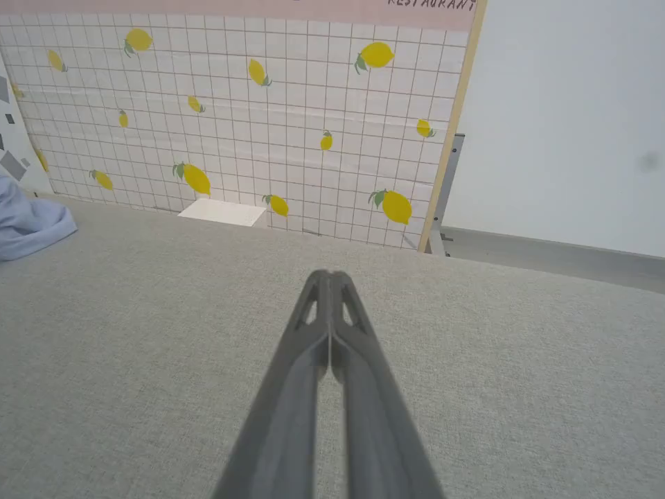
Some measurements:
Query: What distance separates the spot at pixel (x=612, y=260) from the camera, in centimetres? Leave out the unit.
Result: 100.6
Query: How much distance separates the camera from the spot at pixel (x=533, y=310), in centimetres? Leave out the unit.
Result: 34.9
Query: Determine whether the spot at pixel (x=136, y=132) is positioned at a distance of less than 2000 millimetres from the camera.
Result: Yep.
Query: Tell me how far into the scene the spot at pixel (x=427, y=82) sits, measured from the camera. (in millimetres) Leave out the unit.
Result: 706
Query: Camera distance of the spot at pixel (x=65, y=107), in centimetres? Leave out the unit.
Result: 88.9
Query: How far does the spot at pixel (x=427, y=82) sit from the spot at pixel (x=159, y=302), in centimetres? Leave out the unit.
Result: 66.2
